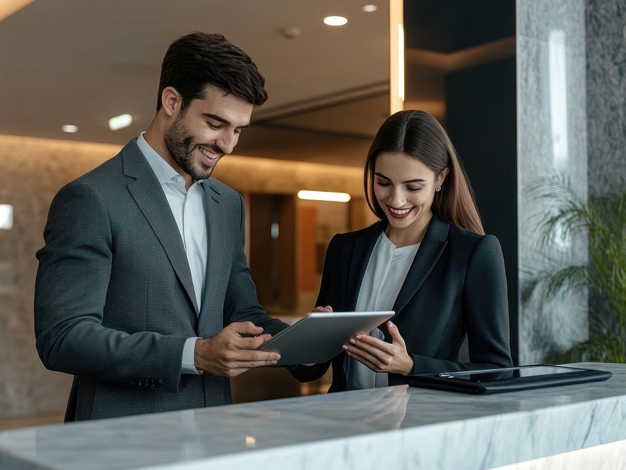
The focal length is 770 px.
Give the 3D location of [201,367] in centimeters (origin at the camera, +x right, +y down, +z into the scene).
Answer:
(-26, 31, 180)

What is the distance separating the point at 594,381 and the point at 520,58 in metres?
2.31

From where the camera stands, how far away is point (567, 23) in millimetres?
3857

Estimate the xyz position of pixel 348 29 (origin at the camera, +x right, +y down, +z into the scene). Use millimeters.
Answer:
(236, -1380, 5146)

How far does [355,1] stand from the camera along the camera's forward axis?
461cm

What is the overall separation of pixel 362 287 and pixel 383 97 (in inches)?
195

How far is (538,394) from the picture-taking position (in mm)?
1496

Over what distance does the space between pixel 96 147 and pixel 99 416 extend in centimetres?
824

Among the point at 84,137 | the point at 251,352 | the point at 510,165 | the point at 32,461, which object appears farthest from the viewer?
the point at 84,137

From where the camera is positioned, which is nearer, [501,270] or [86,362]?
[86,362]

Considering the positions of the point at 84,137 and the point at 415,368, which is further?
the point at 84,137

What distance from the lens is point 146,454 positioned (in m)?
0.95

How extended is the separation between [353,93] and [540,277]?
12.3ft

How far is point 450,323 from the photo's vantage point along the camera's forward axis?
2.20 metres

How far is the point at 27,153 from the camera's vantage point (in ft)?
30.4

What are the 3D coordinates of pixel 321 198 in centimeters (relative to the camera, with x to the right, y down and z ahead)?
(12, -54, 1123)

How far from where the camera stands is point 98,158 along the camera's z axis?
9708mm

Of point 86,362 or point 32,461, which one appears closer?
point 32,461

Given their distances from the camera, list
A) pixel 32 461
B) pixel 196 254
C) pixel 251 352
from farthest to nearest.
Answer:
pixel 196 254, pixel 251 352, pixel 32 461

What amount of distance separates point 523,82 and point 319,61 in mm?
2565

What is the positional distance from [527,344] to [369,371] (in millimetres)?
1539

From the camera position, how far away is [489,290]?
2164mm

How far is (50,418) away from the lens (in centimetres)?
908
